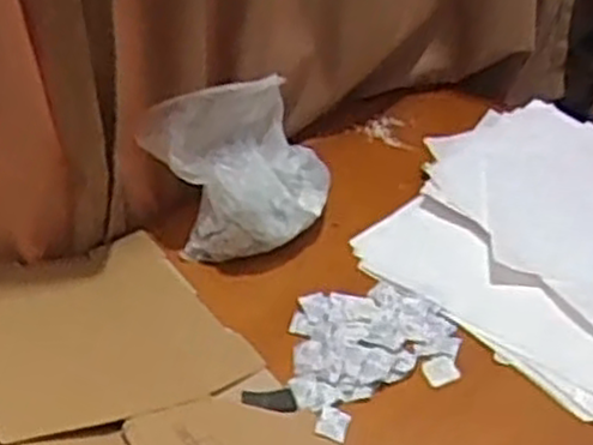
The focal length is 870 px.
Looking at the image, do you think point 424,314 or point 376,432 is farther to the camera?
point 424,314

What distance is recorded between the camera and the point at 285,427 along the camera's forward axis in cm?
88.0

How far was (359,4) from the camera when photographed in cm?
111.7

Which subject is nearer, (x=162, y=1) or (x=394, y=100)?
(x=162, y=1)

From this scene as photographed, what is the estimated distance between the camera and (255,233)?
3.399 ft

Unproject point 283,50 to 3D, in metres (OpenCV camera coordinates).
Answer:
(-0.019, -0.215, 1.118)

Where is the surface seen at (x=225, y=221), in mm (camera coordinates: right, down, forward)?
(-84, -1, 1028)

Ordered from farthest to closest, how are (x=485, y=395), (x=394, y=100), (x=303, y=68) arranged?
(x=394, y=100)
(x=303, y=68)
(x=485, y=395)

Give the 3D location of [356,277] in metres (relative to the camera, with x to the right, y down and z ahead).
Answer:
(0.071, 0.067, 1.072)

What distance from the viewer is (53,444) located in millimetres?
766

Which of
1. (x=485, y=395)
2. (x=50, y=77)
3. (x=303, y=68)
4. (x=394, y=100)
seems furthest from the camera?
(x=394, y=100)

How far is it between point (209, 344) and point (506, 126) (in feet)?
1.78

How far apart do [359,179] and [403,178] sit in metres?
0.06

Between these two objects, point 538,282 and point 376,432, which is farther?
point 538,282

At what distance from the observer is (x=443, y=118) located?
129.3 cm

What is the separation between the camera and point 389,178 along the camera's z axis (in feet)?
3.90

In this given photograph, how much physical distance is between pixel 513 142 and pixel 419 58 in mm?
188

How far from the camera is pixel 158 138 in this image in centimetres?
101.9

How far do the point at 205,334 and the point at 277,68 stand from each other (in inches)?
14.80

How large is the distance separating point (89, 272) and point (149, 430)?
0.25 meters

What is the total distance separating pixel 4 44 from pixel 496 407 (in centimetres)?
60.7

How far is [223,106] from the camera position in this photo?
3.391ft

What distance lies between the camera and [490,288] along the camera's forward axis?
1030mm
